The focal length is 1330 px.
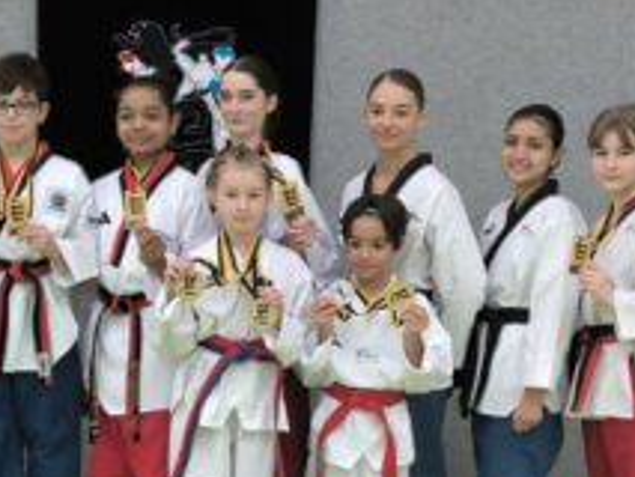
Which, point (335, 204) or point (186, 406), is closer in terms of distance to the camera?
point (186, 406)

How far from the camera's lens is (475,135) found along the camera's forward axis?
4761 mm

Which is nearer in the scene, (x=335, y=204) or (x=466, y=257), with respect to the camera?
(x=466, y=257)

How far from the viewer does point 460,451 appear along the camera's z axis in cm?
479

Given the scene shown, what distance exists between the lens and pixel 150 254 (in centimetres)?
354

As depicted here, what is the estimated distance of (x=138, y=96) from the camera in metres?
3.64

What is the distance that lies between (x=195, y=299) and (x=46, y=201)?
1.94 ft

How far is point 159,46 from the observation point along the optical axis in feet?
15.4

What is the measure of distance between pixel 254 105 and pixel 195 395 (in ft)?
2.75

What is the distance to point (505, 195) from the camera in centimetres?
476

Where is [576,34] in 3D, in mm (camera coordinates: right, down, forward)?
(918, -723, 4772)

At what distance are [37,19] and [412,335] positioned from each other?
206 cm

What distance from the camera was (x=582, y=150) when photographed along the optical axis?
4.77 meters

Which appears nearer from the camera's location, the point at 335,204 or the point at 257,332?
the point at 257,332

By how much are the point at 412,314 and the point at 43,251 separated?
1.03m

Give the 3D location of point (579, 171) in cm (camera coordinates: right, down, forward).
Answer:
(92, -23, 472)

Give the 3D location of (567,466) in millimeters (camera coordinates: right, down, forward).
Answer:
(907, 829, 4834)

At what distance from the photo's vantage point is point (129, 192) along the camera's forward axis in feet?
11.9

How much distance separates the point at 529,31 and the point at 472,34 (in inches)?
7.9

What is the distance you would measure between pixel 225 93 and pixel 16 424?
44.0 inches

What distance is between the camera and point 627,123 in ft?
11.7
